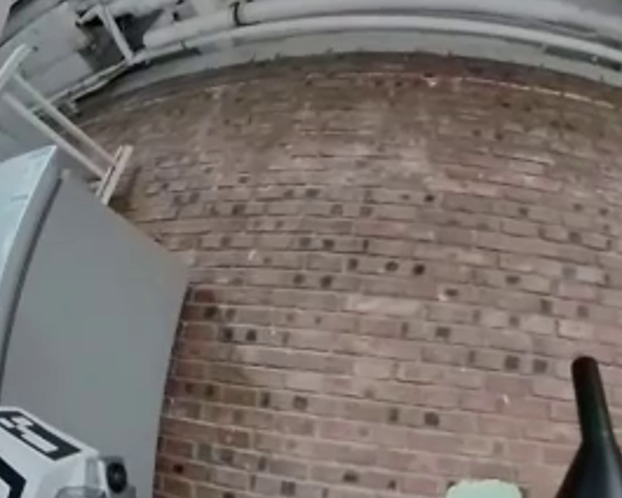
[INFO] nearer of the spot at 585,81 and the spot at 254,452: the spot at 254,452
[INFO] the spot at 184,106 distance from lens: 1.78 metres
[INFO] the spot at 426,210 vs the spot at 254,163 nearer: the spot at 426,210
[INFO] range offset the spot at 214,120 behind the spot at 217,259: 0.36 metres
[INFO] line length the spot at 214,120 to the spot at 217,259: 0.67 metres
